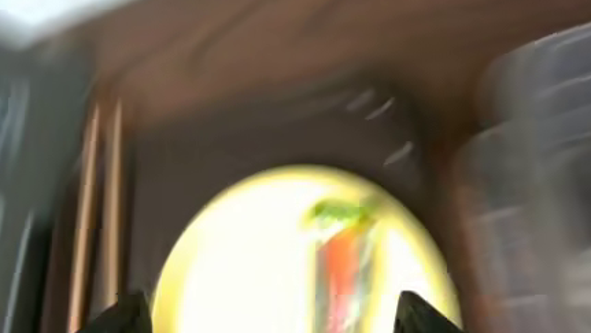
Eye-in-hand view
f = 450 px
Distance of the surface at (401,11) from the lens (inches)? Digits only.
12.2
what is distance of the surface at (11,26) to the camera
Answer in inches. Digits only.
17.8
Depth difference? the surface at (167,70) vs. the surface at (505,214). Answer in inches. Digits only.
5.2
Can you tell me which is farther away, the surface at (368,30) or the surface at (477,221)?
surface at (368,30)
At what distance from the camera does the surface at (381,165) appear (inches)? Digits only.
11.1
